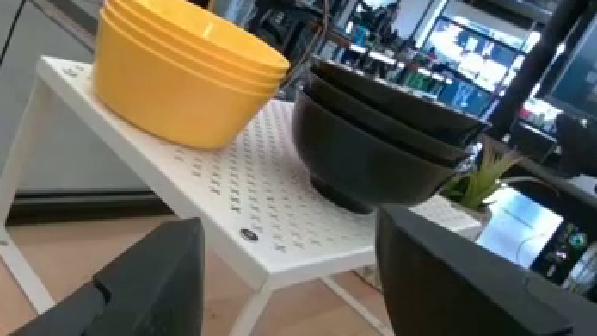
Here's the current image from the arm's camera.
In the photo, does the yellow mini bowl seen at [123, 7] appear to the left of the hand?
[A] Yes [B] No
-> A
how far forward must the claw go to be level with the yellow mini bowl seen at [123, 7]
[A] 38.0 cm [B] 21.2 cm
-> B
